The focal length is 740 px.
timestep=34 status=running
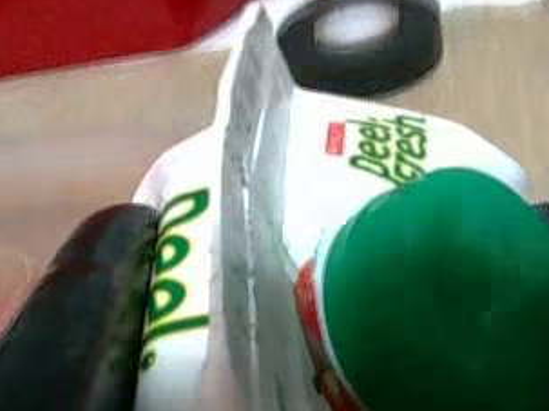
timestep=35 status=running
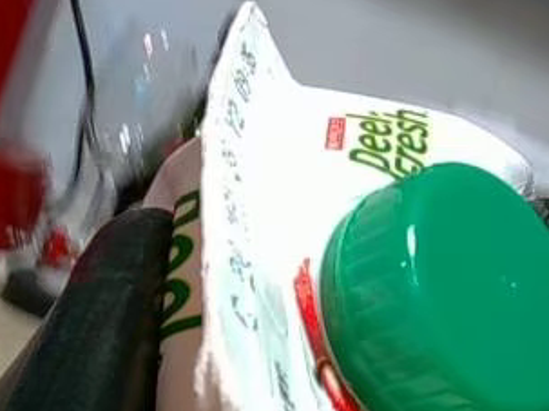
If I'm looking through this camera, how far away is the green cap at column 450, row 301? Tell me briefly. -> Roughly 6.8 centimeters from the viewpoint.
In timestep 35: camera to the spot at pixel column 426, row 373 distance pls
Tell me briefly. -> I'd say 6.7 centimeters.
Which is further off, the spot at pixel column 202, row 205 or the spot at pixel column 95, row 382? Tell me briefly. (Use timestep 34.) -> The spot at pixel column 202, row 205 is further.
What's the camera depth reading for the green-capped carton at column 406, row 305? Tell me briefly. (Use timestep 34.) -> Somewhere near 7.1 centimeters.
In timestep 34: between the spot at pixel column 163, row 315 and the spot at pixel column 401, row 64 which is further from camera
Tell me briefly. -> the spot at pixel column 401, row 64
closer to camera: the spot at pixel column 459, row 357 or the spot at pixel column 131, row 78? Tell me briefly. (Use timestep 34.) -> The spot at pixel column 459, row 357 is nearer the lens.
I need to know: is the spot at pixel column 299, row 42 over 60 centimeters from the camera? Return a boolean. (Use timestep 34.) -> false
